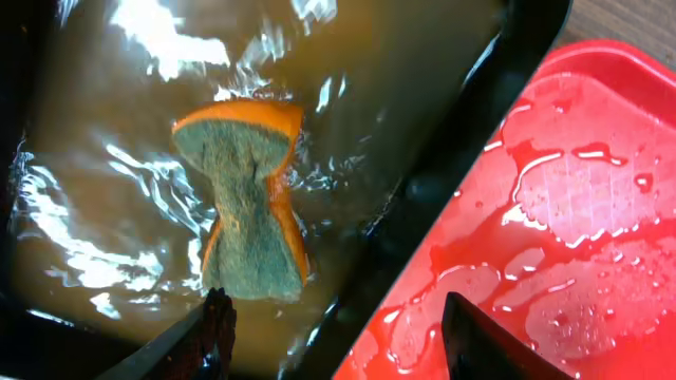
**Question:** Camera distance of the spot at (43, 302)?
A. 284 mm B. 192 mm
**Answer:** B

**Question:** Between the spot at (63, 340) and the spot at (70, 156), what's closest to the camera?
A. the spot at (63, 340) B. the spot at (70, 156)
**Answer:** B

**Question:** How far off is the spot at (313, 187) from whoever took this picture?
A. 94 mm B. 179 mm
**Answer:** B

**Question:** How far is the spot at (608, 287) located from the spot at (63, 340)?
A. 334 mm B. 187 mm
**Answer:** A

**Question:** Is the spot at (583, 72) less than 300 mm out from the lens?
A. No B. Yes
**Answer:** B

